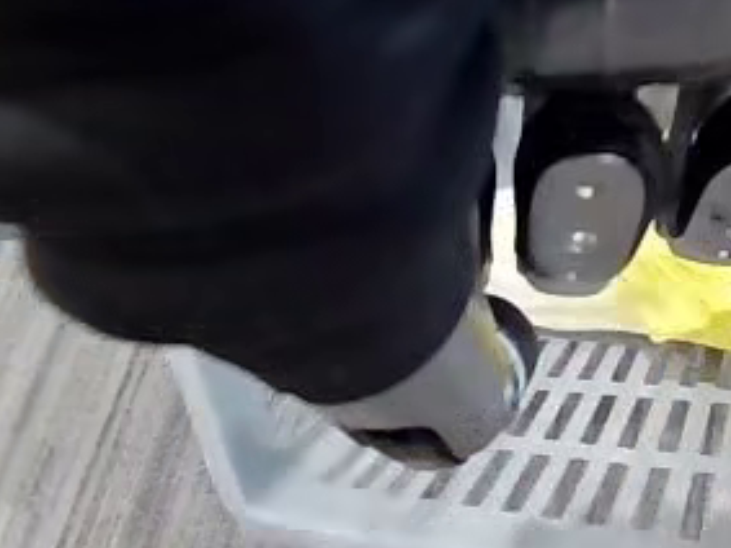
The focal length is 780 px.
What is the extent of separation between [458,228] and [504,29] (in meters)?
0.020

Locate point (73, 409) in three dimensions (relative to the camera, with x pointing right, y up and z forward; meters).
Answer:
(-0.289, -0.137, 0.802)

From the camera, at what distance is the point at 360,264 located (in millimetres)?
69

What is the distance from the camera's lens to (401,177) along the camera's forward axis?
64 millimetres

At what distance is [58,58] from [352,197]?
0.075 feet

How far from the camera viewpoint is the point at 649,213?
0.330 ft

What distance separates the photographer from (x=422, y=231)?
70 millimetres

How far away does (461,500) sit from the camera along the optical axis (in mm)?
278

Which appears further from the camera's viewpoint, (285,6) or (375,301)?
(375,301)

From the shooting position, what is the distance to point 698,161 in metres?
0.099

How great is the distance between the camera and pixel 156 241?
66mm

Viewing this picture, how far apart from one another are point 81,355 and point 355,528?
0.627 meters

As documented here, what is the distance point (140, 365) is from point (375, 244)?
30.30 inches

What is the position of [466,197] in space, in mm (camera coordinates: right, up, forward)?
(9, 7, 73)

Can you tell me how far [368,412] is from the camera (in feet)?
0.309

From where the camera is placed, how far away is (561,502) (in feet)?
0.905

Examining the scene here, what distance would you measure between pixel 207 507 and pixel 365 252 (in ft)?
2.272

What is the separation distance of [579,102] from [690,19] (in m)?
0.021

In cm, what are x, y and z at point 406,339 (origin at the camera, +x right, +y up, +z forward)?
(0.4, -0.7, 8.0)

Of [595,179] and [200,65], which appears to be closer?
[200,65]
